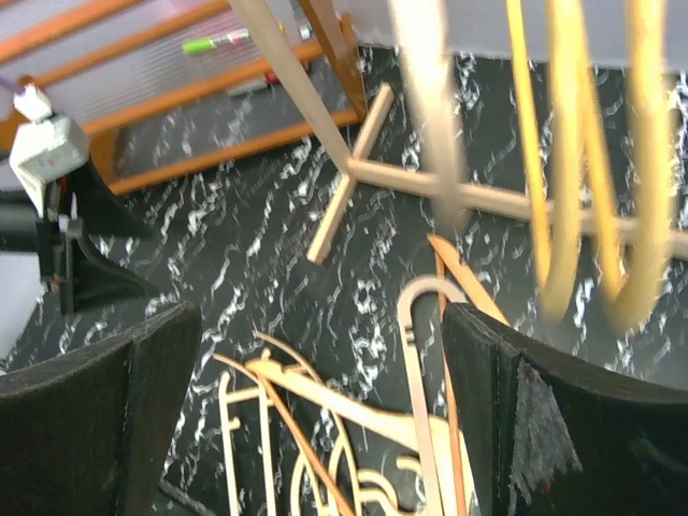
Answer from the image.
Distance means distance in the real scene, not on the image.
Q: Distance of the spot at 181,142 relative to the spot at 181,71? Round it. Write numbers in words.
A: eight inches
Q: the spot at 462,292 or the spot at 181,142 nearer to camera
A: the spot at 462,292
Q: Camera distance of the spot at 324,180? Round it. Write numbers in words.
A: twenty-four inches
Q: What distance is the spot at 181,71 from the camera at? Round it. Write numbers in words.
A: twenty-one inches
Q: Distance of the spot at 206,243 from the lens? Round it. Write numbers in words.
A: twenty-six inches
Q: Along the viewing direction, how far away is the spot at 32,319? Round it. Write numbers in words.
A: twenty-nine inches
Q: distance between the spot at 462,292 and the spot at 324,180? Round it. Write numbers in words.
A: ten inches
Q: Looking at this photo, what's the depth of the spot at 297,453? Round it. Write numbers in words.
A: twenty-one inches
